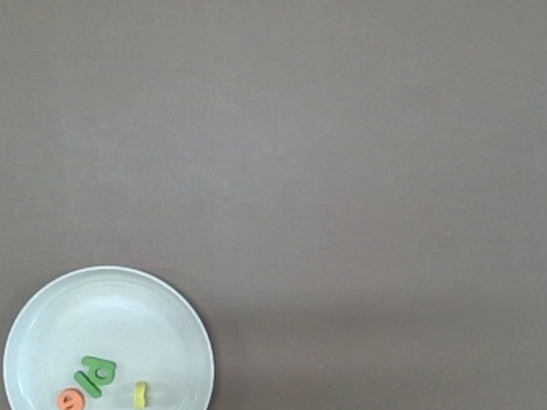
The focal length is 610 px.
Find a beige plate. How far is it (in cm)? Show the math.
Pixel: (113, 305)
Edges: (3, 370), (214, 370)
Span in the image = 214 - 3 = 211 px
Actual span ≈ 19.9 cm
Depth = focal length * actual span / span in the image = 610 * 19.9 / 211 = 57.5 cm
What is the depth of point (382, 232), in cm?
58.2
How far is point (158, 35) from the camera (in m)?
0.573
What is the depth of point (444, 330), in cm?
58.7
